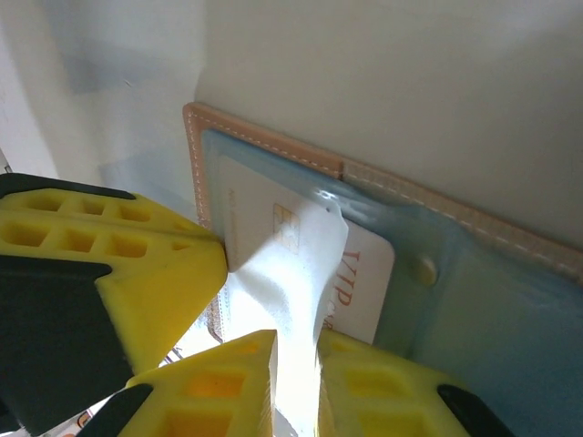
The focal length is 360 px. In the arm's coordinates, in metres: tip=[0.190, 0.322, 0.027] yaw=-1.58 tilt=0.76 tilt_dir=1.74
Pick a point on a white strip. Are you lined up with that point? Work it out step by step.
White strip: pixel (300, 264)
Spot straight below the gripper: (311, 331)
Offset right in the image ≈ -0.005 m
Offset up in the image ≈ 0.020 m
Image right, in the arm's axes = (cos(yaw), sin(yaw)) = (cos(-1.58), sin(-1.58)) = (-0.009, -1.000)
Image up, in the arm's axes = (-sin(yaw), cos(yaw)) = (1.000, -0.009)
Move = offset right × image right + offset up × image up = -0.005 × (-0.009, -1.000) + 0.020 × (1.000, -0.009) = (0.020, 0.005) m
Goal = tip + move = (0.190, 0.322) + (0.020, 0.005) = (0.210, 0.327) m
Distance to move = √(0.020² + 0.005²) = 0.021 m
Lined up (within 0.02 m)? 0.021 ≥ 0.02, so no
